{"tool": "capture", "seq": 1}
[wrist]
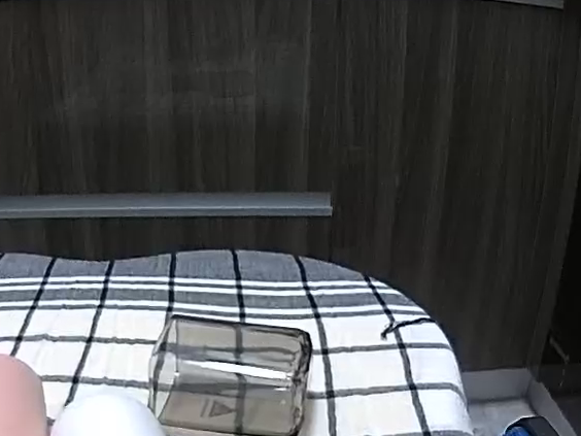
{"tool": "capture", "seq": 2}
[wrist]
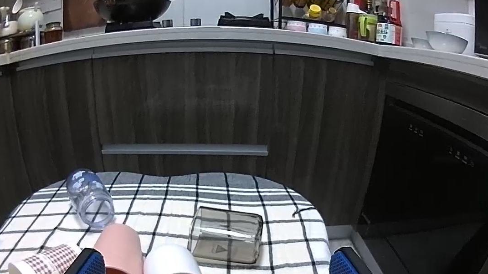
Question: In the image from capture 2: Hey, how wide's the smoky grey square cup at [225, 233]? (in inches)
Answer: 2.8

